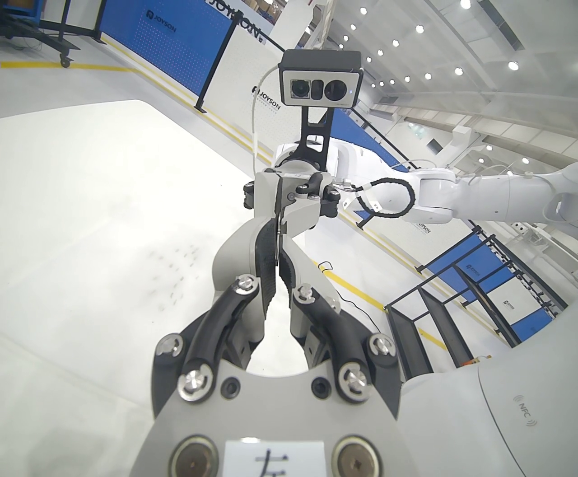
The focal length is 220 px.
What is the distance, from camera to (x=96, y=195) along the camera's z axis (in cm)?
29.6

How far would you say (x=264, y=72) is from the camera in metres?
2.430

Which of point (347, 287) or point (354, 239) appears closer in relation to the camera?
point (347, 287)

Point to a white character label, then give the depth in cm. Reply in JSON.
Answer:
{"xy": [273, 461], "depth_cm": 4.6}

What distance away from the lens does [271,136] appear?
2849 mm

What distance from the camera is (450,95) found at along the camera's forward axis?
5525 millimetres

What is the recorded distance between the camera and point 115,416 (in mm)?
172

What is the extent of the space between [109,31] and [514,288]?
723.7cm

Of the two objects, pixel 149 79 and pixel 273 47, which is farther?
pixel 149 79

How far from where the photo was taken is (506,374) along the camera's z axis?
287 mm

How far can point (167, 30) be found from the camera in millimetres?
2258

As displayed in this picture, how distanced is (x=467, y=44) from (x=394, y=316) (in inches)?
223.99

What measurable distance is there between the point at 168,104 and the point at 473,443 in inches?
123.04

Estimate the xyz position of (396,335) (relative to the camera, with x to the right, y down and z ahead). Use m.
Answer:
(1.023, 0.867, 1.883)

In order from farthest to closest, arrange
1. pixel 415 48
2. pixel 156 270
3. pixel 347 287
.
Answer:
pixel 415 48 → pixel 347 287 → pixel 156 270

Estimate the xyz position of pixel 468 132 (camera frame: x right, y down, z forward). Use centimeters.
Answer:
(476.2, -270.3, 518.1)

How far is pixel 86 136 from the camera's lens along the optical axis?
35.3cm

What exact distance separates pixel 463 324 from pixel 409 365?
283.0 centimetres
